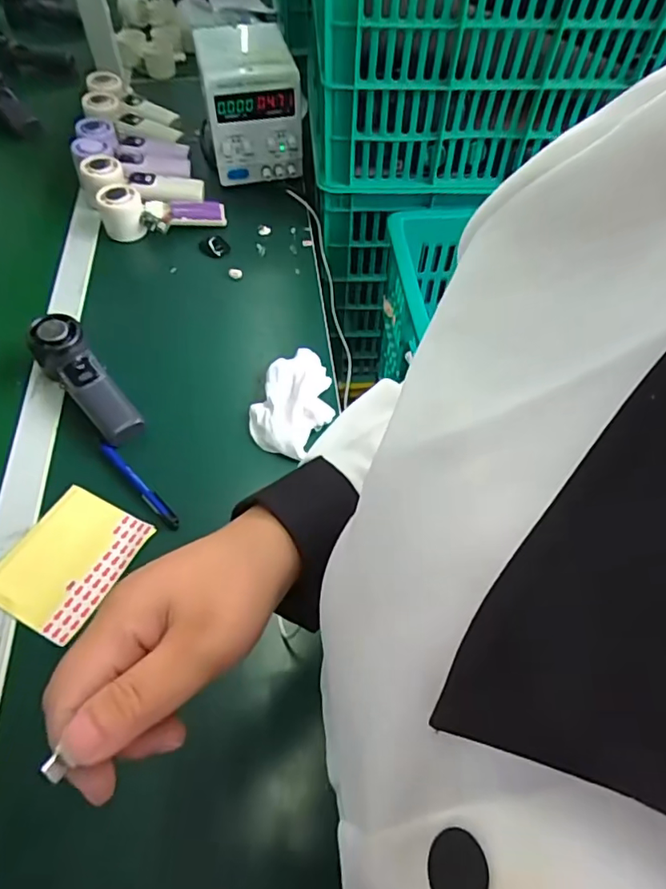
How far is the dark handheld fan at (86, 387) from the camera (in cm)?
57.7
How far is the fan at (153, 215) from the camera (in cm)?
74.4
